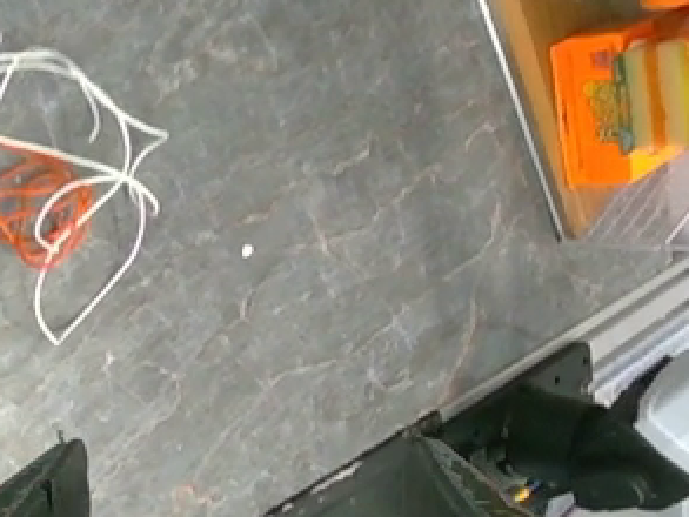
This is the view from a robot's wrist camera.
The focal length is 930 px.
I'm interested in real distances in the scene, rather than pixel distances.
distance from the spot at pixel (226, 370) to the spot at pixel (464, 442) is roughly 212 mm
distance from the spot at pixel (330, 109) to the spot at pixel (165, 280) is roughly 144 mm
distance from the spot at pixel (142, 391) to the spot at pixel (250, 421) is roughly 76 mm
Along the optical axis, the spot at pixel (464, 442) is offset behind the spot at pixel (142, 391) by 179 mm.
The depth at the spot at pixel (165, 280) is 458 mm.
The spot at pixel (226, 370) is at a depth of 491 mm.
